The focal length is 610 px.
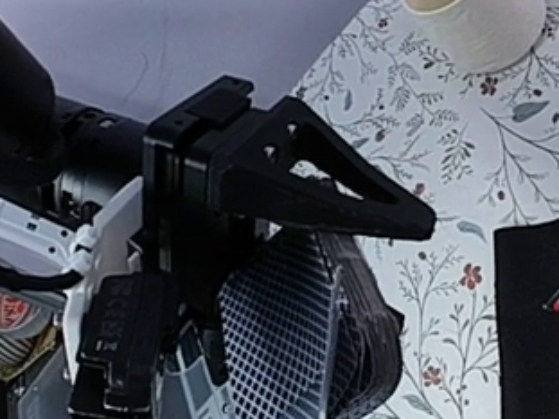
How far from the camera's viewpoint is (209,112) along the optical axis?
8.70 inches

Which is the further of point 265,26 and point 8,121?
point 265,26

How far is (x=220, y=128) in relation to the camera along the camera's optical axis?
218mm

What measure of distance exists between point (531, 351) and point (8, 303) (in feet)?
2.57

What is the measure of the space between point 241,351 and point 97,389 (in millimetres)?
69

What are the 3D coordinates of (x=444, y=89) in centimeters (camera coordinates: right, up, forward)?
(14.6, 10.5, 51.9)

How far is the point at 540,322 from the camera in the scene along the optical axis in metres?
0.37

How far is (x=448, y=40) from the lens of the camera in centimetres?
46.1

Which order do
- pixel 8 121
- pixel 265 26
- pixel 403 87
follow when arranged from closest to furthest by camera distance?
pixel 8 121
pixel 403 87
pixel 265 26

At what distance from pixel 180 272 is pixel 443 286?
26.9 centimetres

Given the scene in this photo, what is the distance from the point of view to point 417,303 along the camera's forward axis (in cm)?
45.5

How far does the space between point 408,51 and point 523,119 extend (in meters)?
0.17

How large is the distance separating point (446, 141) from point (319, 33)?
30.7 cm

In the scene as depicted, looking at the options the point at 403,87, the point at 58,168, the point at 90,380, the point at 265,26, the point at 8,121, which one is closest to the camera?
the point at 90,380

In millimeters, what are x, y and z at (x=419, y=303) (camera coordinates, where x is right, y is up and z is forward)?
(105, -72, 453)

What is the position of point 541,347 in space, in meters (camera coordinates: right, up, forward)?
(0.164, -0.090, 0.358)

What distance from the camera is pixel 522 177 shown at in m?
0.43

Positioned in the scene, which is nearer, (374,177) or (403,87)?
(374,177)

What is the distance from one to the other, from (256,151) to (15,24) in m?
0.54

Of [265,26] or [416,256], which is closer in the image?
[416,256]

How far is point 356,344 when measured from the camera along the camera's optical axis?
0.572 ft

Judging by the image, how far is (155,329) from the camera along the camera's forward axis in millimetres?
173

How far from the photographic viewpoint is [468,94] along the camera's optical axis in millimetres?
495
